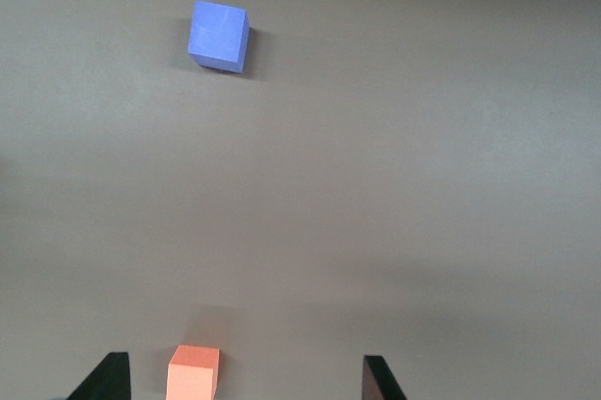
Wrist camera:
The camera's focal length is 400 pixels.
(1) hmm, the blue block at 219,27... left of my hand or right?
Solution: left
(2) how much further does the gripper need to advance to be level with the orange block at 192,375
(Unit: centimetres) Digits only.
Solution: 34.3
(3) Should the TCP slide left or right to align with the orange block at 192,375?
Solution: left
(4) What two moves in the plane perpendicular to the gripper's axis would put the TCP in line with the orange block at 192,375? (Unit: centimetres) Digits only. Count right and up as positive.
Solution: [-9.7, -19.1]
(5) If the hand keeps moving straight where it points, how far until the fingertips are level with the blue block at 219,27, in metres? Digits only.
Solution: 0.324
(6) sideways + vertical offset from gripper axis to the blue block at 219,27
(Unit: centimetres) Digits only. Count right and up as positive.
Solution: [-5.1, 24.6]
